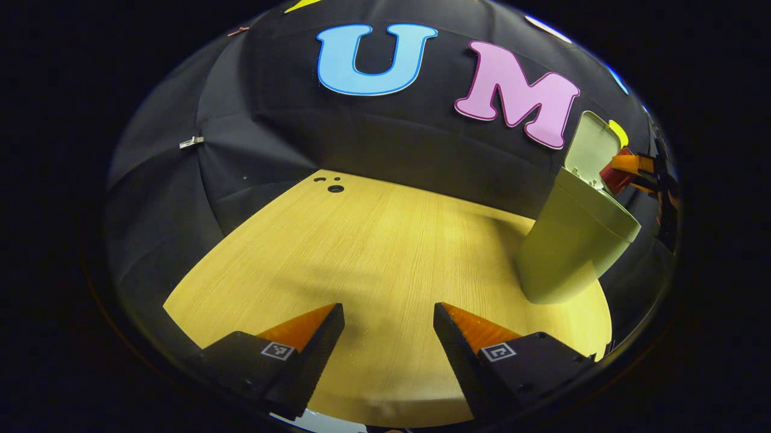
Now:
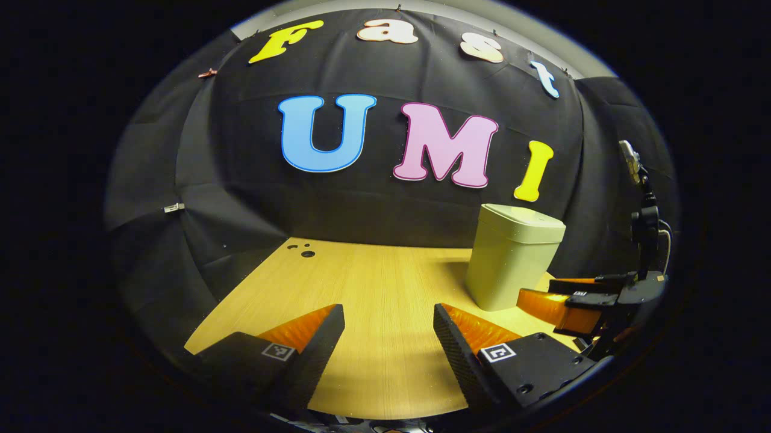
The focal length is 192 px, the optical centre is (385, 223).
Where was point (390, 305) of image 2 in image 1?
[422, 268]
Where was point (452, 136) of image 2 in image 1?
[529, 83]
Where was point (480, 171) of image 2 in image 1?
[558, 130]
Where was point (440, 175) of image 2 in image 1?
[511, 121]
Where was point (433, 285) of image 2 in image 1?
[478, 251]
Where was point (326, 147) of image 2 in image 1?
[372, 70]
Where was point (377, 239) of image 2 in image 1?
[422, 184]
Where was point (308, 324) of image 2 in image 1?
on the gripper
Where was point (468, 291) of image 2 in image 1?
[516, 269]
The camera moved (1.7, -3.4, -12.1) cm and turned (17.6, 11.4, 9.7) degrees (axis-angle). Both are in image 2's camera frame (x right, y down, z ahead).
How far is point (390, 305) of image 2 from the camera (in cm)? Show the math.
Match in image 1: (422, 268)
Lens distortion: too large to triangulate
Depth by eye ≈ 46.1 cm
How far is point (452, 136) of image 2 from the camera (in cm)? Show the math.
Match in image 1: (529, 83)
Lens distortion: too large to triangulate
Depth by eye ≈ 56.3 cm
